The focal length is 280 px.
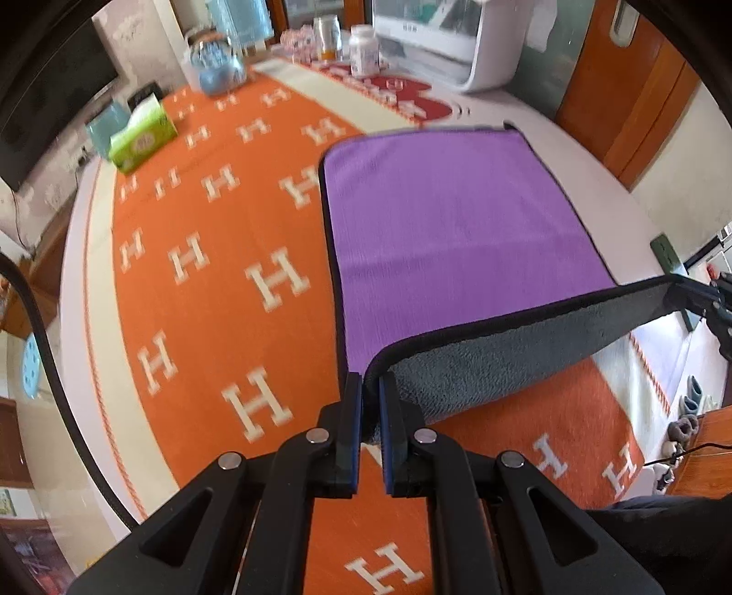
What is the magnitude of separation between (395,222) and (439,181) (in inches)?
3.01

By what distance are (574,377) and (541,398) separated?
43 mm

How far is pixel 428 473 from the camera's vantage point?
62mm

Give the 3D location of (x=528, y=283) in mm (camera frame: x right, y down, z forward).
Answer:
(148, -24, 222)

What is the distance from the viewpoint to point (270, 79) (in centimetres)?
40.2

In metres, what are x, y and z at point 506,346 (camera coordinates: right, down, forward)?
(0.063, 0.016, 0.113)

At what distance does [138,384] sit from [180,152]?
360 mm

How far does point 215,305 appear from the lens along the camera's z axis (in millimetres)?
233

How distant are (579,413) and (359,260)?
24.0 cm

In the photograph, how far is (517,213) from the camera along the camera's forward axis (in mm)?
249

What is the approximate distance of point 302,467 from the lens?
0.199ft

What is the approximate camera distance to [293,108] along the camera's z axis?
1.126ft

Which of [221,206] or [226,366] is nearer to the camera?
[226,366]

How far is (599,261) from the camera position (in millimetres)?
228

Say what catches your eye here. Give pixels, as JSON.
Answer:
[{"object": "glass globe", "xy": [216, 62]}, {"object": "green tissue box", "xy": [142, 137]}, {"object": "white appliance", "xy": [458, 46]}]

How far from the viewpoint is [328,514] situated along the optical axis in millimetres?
170

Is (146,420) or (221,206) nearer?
(146,420)

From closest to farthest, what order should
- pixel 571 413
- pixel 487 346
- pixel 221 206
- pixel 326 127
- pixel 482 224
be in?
pixel 487 346 → pixel 571 413 → pixel 482 224 → pixel 221 206 → pixel 326 127
